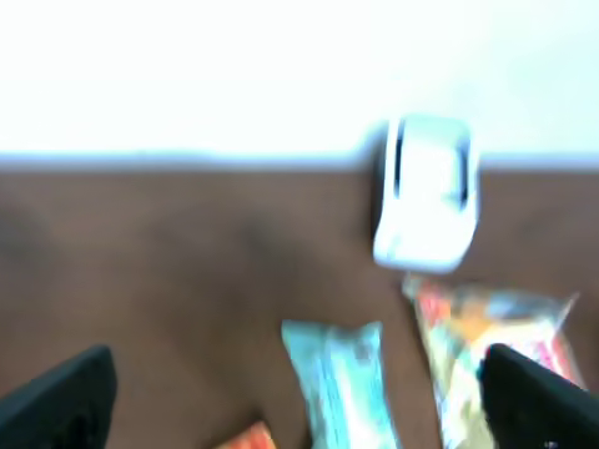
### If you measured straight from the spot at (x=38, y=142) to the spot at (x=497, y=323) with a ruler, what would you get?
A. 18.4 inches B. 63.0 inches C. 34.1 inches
A.

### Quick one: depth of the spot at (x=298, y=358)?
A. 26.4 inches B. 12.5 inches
B.

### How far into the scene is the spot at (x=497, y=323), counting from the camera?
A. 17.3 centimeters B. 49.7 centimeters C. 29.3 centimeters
C.

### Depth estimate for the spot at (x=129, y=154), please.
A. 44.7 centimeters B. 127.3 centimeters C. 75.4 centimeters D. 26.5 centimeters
A.

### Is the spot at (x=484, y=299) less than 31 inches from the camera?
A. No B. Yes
B.

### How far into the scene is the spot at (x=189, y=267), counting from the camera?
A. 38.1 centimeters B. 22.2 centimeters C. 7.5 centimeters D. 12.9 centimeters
A.

